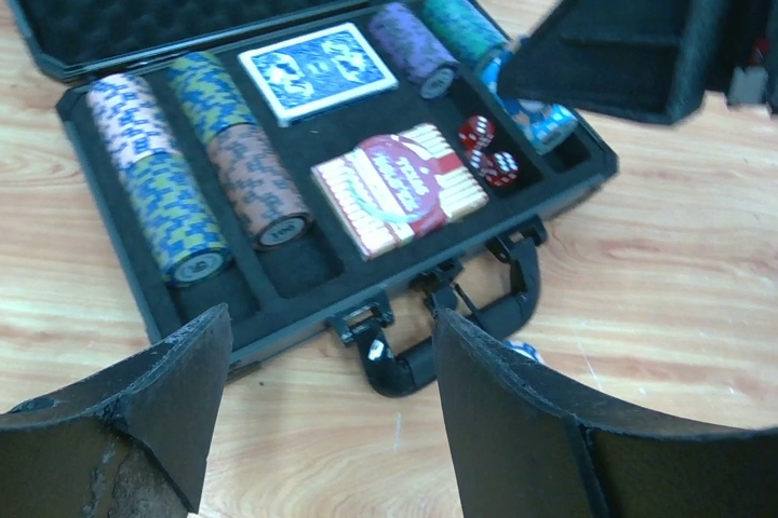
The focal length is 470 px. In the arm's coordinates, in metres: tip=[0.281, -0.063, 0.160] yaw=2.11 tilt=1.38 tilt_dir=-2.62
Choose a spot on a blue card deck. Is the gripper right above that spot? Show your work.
Blue card deck: at (316, 70)
Going straight down, the gripper lands at: (302, 407)
Offset right in the image ≈ -0.005 m (measured in the arm's xy plane; from this camera angle, the point appears right of the landing spot)
Offset up in the image ≈ 0.212 m
Image right, in the arm's axes = (cos(yaw), sin(yaw)) = (cos(2.11), sin(2.11)) = (-0.513, 0.858)
Image up, in the arm's axes = (-sin(yaw), cos(yaw)) = (-0.858, -0.513)
Move = offset right × image right + offset up × image up = -0.005 × (-0.513, 0.858) + 0.212 × (-0.858, -0.513) = (-0.179, -0.113) m
Target = tip + move = (0.281, -0.063) + (-0.179, -0.113) = (0.102, -0.176) m
Length of the move = √((-0.179)² + (-0.113)²) = 0.212 m
Lined up (within 0.02 m)? 0.212 ≥ 0.02, so no
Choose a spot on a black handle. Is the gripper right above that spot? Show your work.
Black handle: at (399, 372)
Going straight down, the gripper lands at: (302, 407)
Offset right in the image ≈ 0.054 m
Offset up in the image ≈ 0.017 m
Image right, in the arm's axes = (cos(yaw), sin(yaw)) = (cos(2.11), sin(2.11)) = (-0.513, 0.858)
Image up, in the arm's axes = (-sin(yaw), cos(yaw)) = (-0.858, -0.513)
Move = offset right × image right + offset up × image up = 0.054 × (-0.513, 0.858) + 0.017 × (-0.858, -0.513) = (-0.042, 0.038) m
Target = tip + move = (0.281, -0.063) + (-0.042, 0.038) = (0.239, -0.025) m
Length of the move = √((-0.042)² + 0.038²) = 0.057 m
Lined up (within 0.02 m)? 0.057 ≥ 0.02, so no
